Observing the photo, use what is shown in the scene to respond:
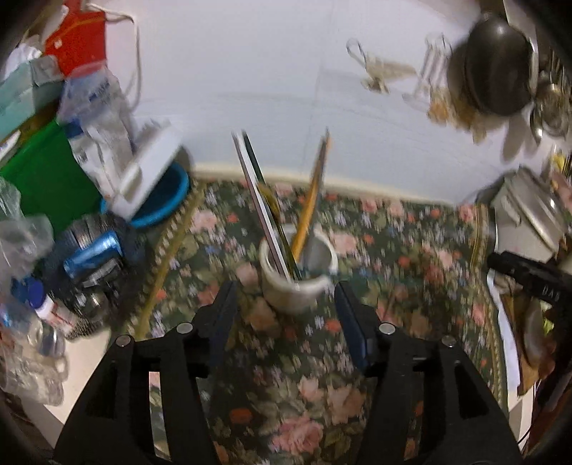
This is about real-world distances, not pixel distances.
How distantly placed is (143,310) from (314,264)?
0.851 feet

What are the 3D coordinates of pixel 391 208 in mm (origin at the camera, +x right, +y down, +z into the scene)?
(239, -50, 460)

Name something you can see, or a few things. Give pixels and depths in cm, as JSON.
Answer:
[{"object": "floral-clothed bench", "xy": [393, 250], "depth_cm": 39.8}, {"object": "utensils", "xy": [269, 199], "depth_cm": 24.2}, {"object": "white mug", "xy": [299, 272], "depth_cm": 28.4}]

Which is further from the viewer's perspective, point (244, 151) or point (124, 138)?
point (124, 138)

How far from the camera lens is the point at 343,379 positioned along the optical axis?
23.8cm

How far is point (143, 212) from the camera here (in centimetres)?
32.1

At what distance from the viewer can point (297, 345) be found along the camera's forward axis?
10.51 inches

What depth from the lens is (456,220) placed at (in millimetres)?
405

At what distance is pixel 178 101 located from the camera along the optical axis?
1.041 ft

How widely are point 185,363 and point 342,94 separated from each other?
39.4 cm

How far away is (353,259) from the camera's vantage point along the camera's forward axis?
1.222 ft

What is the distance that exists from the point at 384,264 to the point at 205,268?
31.1cm

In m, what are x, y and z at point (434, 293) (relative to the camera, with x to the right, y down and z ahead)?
(0.280, 0.118, 0.336)

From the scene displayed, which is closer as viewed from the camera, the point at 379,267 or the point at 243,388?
the point at 243,388

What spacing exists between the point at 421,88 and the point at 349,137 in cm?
17.5

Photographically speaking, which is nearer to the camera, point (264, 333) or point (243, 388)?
point (243, 388)

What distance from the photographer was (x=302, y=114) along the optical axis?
0.345 metres

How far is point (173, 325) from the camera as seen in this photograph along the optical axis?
25.7 cm
